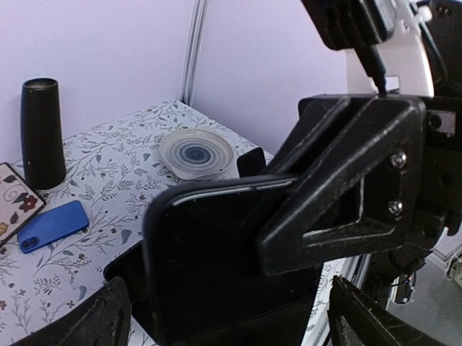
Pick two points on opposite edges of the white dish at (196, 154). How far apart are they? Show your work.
True span ≈ 18.3 cm
Edge pixels: (160, 155), (233, 152)
Span in the image = √((233 - 160)² + (155 - 152)²) = 73 px
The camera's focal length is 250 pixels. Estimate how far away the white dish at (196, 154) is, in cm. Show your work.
Distance = focal length · true span / span in the image = 250 · 18.3 / 73 = 62.7 cm
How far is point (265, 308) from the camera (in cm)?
7.8
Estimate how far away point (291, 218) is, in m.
0.068
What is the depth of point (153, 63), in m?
0.665
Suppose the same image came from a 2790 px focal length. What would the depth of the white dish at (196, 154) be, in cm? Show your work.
Distance = focal length · true span / span in the image = 2790 · 18.3 / 73 = 699.4 cm
